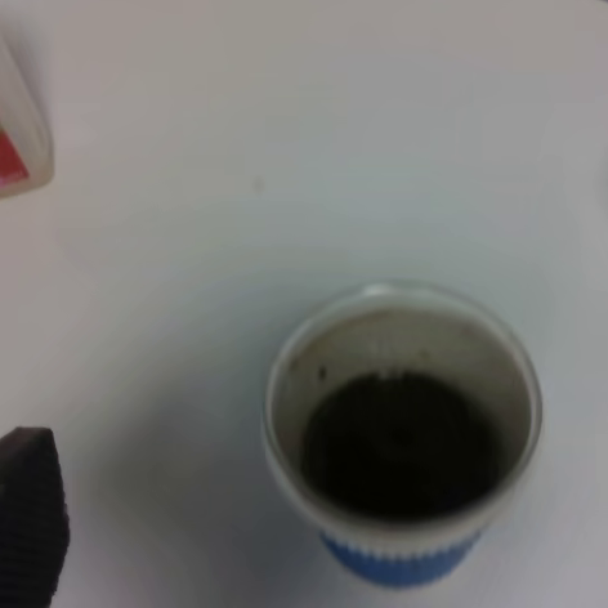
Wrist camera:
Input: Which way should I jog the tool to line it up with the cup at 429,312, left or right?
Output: Right
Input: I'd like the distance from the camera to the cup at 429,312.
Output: About 9.9 in
